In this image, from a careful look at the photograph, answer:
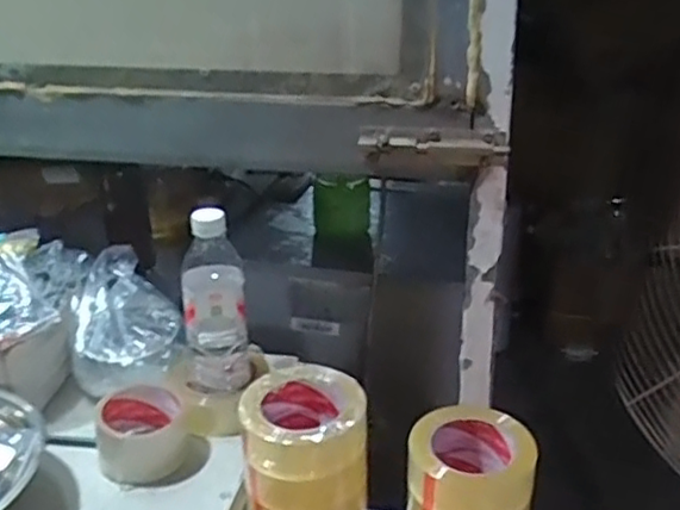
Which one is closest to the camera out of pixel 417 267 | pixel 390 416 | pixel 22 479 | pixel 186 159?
pixel 22 479

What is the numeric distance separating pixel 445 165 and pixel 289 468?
0.342 metres

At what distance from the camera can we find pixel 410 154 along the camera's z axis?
776 millimetres

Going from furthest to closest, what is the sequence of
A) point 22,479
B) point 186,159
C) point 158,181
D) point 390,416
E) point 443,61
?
point 158,181 → point 390,416 → point 186,159 → point 443,61 → point 22,479

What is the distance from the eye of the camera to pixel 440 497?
25.39 inches

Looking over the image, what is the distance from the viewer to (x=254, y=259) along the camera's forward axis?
3.392 ft

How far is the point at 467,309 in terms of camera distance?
2.770 ft

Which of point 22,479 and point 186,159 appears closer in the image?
point 22,479

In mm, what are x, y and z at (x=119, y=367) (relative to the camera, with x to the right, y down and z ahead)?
(-238, 122, 820)

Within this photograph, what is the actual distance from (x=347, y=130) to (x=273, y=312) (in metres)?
0.361

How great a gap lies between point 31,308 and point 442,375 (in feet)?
1.731

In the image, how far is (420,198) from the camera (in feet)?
2.900

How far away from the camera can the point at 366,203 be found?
113.2 centimetres

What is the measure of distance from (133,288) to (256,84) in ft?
0.940

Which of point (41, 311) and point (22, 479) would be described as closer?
point (22, 479)

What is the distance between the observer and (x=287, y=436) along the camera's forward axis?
2.086 ft

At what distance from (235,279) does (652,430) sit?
0.523 meters

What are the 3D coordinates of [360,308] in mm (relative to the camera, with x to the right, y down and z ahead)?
(28, 71, 1008)

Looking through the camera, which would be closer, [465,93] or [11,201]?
[465,93]

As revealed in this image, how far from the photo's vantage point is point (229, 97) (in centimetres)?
77.1

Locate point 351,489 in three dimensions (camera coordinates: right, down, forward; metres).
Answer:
(0.011, 0.220, 0.703)

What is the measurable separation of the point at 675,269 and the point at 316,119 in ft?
1.370

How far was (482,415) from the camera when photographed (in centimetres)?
70.7
